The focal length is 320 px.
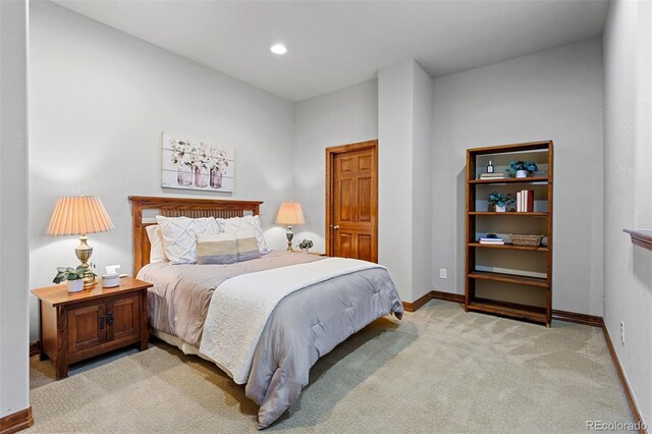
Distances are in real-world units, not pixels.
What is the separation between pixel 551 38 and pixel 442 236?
7.79ft

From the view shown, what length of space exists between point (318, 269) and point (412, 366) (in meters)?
1.01

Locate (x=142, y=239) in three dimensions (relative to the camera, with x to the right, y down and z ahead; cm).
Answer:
(-181, 23, 317)

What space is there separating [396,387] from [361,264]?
1.12m

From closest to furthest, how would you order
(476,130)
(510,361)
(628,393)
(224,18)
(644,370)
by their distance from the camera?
(644,370)
(628,393)
(510,361)
(224,18)
(476,130)

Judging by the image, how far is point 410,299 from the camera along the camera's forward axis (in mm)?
3721

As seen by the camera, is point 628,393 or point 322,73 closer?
point 628,393

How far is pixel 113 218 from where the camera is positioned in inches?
120

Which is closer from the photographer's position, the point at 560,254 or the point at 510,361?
the point at 510,361

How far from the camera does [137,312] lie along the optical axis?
2.60 m

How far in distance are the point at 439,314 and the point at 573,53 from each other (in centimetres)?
307

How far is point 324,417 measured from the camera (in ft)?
5.92

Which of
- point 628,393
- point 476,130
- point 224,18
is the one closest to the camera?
point 628,393

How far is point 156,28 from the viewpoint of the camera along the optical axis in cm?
308

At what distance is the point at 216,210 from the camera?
3885 millimetres

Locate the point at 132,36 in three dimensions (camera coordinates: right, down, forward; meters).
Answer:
(-1.93, -1.81, 3.22)

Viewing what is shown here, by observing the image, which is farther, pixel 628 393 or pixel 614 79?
pixel 614 79

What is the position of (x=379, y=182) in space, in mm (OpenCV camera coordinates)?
(667, -426, 4016)

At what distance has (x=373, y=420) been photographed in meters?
1.77

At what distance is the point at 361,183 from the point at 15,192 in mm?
3523

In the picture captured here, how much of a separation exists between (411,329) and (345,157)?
257 cm

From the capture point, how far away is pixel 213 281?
7.70 feet

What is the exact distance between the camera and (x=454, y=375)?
88.5 inches
